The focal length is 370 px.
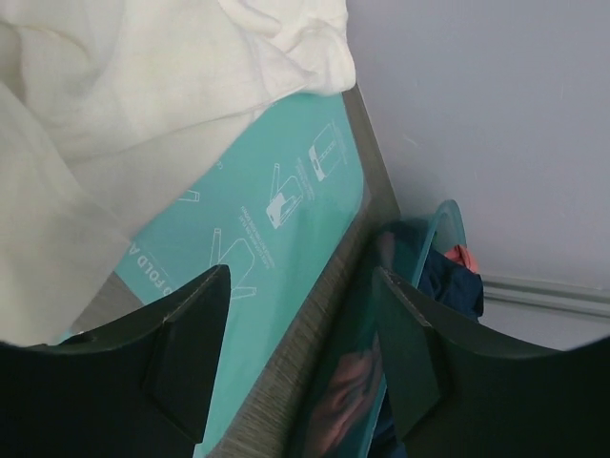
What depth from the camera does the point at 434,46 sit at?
1.034ft

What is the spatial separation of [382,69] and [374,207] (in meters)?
0.147

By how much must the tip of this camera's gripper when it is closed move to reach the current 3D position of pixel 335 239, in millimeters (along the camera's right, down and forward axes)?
(31, -8, 206)

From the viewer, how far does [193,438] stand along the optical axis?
101 millimetres

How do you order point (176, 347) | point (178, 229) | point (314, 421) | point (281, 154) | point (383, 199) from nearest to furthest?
point (176, 347) → point (178, 229) → point (281, 154) → point (314, 421) → point (383, 199)

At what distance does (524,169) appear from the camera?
0.368 m

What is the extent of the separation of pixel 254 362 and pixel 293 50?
21.9 cm

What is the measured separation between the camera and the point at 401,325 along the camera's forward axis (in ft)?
0.335

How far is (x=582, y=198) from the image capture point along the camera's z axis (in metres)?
0.365

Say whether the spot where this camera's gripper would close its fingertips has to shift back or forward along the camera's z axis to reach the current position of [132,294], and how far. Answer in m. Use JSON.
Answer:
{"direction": "forward", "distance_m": 0.037}

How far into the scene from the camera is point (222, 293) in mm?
134

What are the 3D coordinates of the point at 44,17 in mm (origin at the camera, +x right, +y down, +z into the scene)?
(-88, -71, 124)

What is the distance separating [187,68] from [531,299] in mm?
503

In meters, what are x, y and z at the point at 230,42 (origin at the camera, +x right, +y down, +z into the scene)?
(-0.038, -0.092, 0.184)

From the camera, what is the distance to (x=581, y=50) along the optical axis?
271mm

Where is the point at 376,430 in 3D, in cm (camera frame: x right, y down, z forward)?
(5.4, 15.7, 28.9)

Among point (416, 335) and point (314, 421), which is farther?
point (314, 421)

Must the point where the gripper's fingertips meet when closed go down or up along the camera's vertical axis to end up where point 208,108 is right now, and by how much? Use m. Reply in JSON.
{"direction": "up", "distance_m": 0.078}

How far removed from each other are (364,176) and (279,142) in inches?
5.87

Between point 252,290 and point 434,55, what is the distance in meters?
0.251

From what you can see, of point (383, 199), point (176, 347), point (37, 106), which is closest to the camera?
point (176, 347)

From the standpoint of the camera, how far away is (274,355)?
0.289 meters

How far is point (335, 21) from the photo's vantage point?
29.2cm

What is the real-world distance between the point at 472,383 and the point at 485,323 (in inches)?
20.48

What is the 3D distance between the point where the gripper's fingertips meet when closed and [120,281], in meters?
0.093

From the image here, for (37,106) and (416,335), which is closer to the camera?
(416,335)

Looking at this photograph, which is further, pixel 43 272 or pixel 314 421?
pixel 314 421
